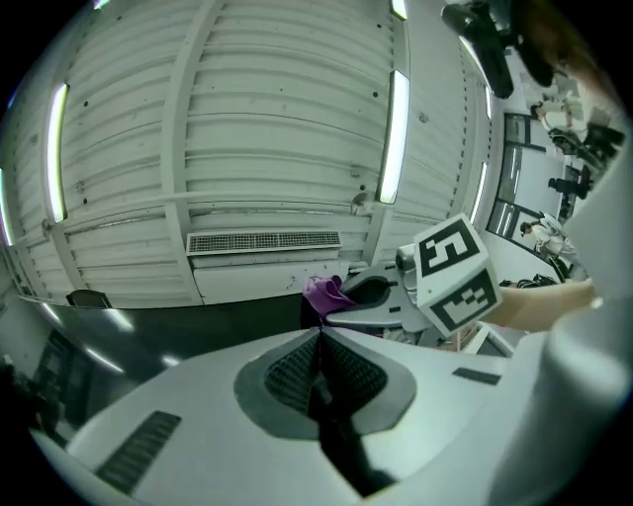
The depth of pixel (219,146) minus the depth of the cloth at (322,295) comes out to 0.667 m.
The distance from the camera to pixel (376,278) is 0.196 m.
The depth at pixel (397,319) is 0.142 m.
Between pixel (376,126) and the cloth at (322,295), the distance is 1.702 m.
Pixel (337,136) is at a depth of 1.091 m.
